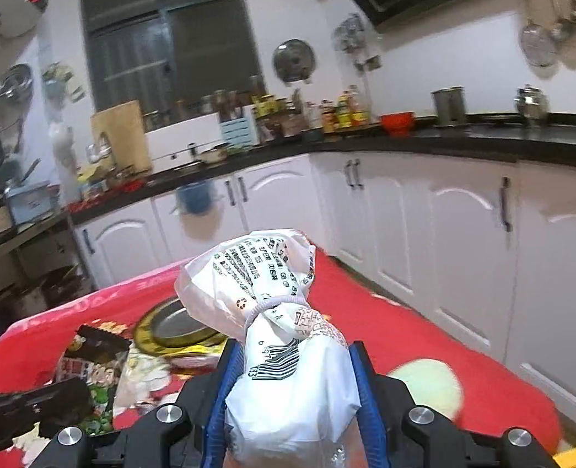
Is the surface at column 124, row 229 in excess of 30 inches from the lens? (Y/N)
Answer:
Y
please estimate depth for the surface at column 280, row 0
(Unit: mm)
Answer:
2030 millimetres
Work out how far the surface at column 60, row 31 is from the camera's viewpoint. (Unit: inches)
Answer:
64 inches
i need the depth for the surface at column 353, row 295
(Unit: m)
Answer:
0.47 metres
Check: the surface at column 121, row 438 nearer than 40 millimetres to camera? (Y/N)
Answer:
N
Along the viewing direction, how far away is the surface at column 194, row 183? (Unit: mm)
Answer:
1602 millimetres
